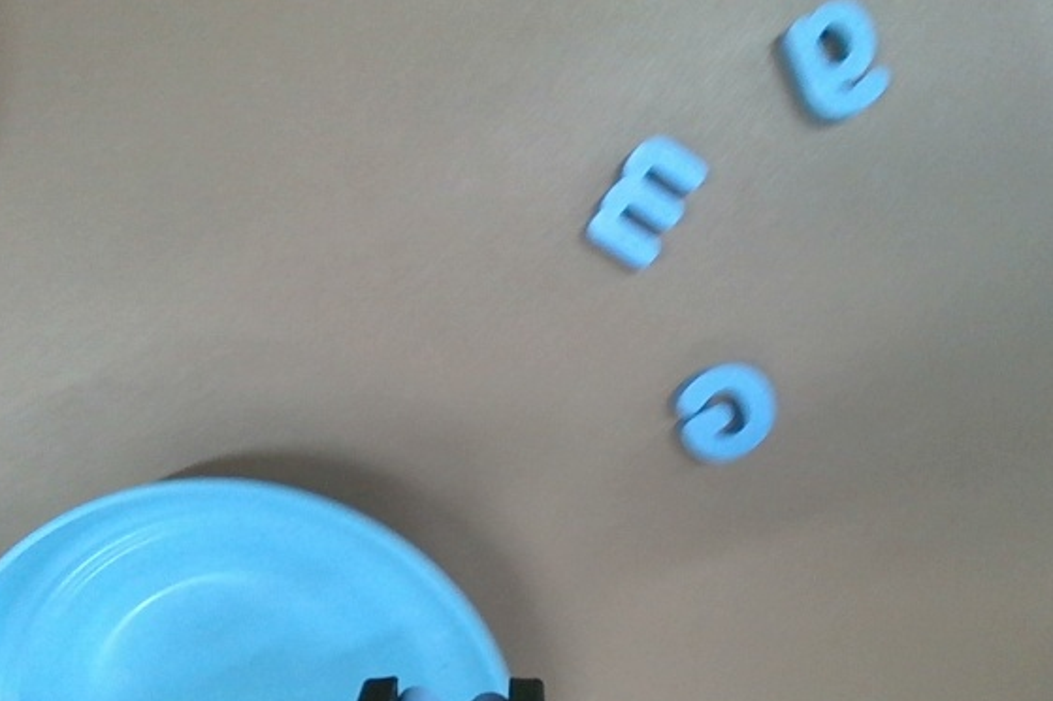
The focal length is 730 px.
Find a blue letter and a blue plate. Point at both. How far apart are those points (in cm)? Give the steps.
Blue letter: at (827, 44), depth: about 22.8 cm
Blue plate: at (191, 628), depth: about 25.8 cm
Difference across the image: about 28.6 cm
Depth difference = 25.8 - 22.8 = 3.0 cm
Distance = sqrt(difference across the image^2 + depth difference^2) = sqrt(28.6^2 + 3.0^2) = 28.8 cm
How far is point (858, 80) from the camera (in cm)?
23.0
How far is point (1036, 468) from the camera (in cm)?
26.1
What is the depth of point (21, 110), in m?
0.229
